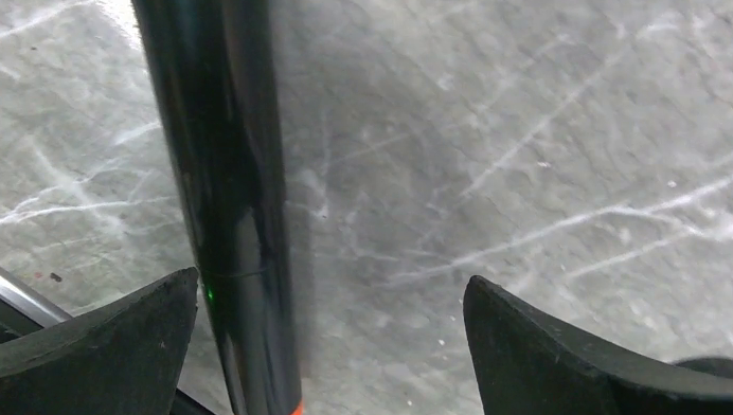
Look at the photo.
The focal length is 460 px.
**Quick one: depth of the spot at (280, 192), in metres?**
0.173 metres

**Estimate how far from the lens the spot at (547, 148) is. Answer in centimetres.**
19.0 centimetres

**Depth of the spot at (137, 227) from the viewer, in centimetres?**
18.2 centimetres

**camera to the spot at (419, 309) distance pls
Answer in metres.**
0.218 metres

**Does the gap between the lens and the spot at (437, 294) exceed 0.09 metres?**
Yes

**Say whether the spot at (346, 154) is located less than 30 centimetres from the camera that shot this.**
Yes

